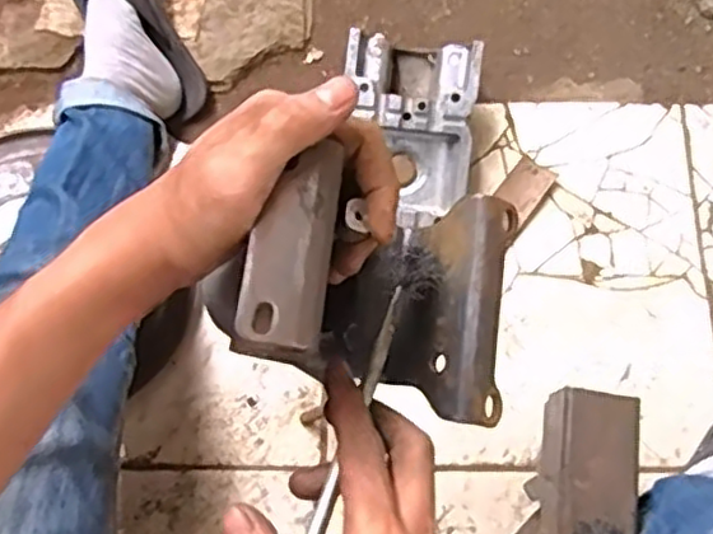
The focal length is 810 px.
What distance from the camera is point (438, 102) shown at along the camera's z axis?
0.843 metres

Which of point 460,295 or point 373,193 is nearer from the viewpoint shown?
point 373,193

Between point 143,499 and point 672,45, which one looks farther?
point 672,45

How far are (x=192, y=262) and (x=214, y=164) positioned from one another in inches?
1.80

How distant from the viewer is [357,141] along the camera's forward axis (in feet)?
1.041

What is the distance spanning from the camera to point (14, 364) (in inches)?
11.92

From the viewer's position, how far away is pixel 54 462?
0.512m

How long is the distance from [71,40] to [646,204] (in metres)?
0.678

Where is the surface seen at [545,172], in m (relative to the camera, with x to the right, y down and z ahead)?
(0.210, -0.106, 0.892)

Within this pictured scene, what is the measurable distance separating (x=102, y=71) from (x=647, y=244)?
60.1 cm

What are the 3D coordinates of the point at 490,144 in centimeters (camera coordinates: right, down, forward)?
(15.2, -14.0, 90.6)

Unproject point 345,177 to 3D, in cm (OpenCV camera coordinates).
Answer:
(-0.4, -3.7, 32.5)

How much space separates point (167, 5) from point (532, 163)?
460 millimetres

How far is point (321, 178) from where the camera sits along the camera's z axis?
0.306m

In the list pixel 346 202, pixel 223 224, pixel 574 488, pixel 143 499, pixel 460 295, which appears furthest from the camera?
pixel 143 499

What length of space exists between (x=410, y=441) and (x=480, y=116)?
0.626 meters

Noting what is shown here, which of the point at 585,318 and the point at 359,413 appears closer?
the point at 359,413

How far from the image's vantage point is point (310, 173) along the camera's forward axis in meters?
0.304

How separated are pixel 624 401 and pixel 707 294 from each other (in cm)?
25.8

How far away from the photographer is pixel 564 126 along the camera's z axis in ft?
2.977

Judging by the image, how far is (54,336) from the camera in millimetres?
310

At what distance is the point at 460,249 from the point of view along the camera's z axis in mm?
397

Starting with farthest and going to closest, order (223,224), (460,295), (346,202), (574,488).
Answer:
(574,488)
(460,295)
(346,202)
(223,224)
